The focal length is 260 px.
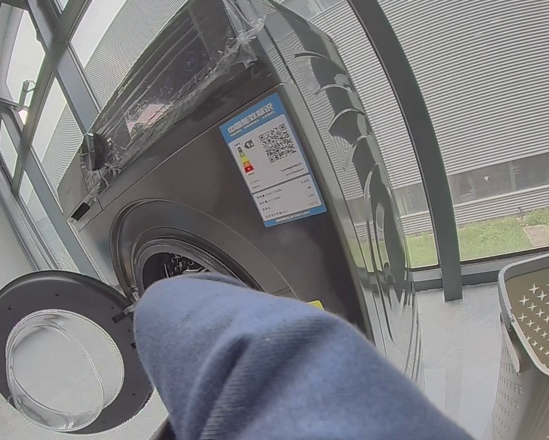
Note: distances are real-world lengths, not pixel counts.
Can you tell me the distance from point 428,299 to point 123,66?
1780 mm

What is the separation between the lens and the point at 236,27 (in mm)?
193

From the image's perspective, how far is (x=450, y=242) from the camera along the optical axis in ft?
2.536

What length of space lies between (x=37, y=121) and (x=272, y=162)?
272.7cm

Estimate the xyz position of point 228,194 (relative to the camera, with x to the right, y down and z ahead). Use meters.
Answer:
(-0.047, -0.027, 0.275)

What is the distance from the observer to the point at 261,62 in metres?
0.206

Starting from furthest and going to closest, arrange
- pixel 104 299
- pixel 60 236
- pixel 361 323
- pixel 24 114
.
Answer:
1. pixel 60 236
2. pixel 24 114
3. pixel 104 299
4. pixel 361 323

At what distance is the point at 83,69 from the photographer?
1318 mm

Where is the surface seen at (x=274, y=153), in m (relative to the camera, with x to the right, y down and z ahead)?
(0.001, -0.059, 0.235)

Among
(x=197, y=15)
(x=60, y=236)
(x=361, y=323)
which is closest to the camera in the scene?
(x=197, y=15)

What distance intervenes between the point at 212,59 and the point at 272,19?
8.7 centimetres

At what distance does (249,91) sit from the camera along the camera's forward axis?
0.219 m

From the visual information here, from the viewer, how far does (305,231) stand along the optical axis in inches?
9.98

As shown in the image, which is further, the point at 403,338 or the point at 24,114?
the point at 24,114

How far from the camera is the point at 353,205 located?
274 mm

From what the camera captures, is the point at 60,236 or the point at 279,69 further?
the point at 60,236

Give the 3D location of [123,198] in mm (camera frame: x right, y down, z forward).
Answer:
(-227, -38, 362)

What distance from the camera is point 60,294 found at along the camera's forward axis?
16.73 inches

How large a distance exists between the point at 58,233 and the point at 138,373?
2.630m

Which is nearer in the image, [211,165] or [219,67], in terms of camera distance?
[219,67]

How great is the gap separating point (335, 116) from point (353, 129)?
75 millimetres

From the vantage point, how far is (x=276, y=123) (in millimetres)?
222

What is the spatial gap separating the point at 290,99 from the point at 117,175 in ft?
0.903
